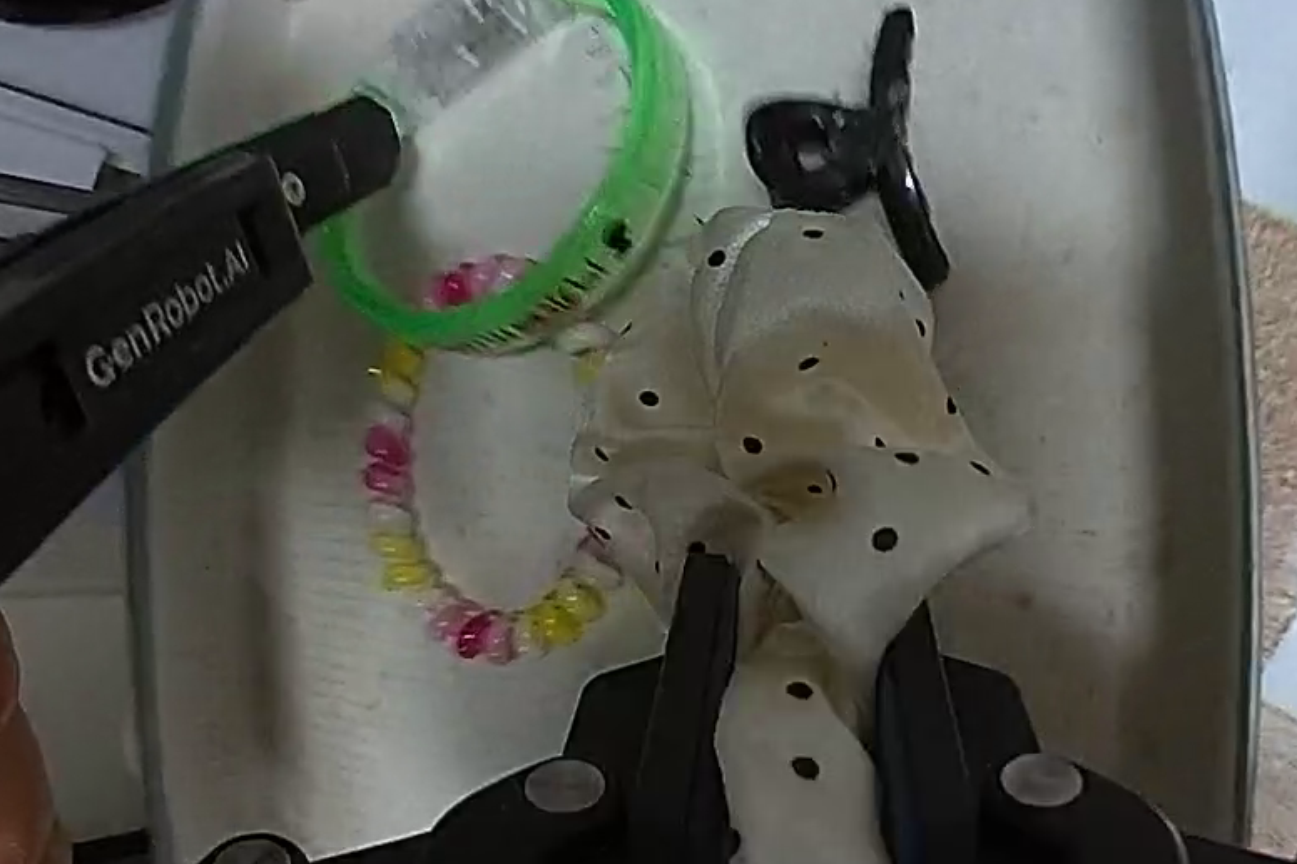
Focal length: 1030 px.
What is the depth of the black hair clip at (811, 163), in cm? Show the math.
Real span ≈ 2.3 cm
Edge pixels: (754, 172), (909, 149)
Span in the image = √((909 − 754)² + (172 − 149)²) = 157 px
Depth = focal length × real span ÷ span in the image = 1030 × 2.3 ÷ 157 = 15.1 cm
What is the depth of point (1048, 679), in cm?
14.6
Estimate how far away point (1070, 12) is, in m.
0.16
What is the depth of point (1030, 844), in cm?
7.1
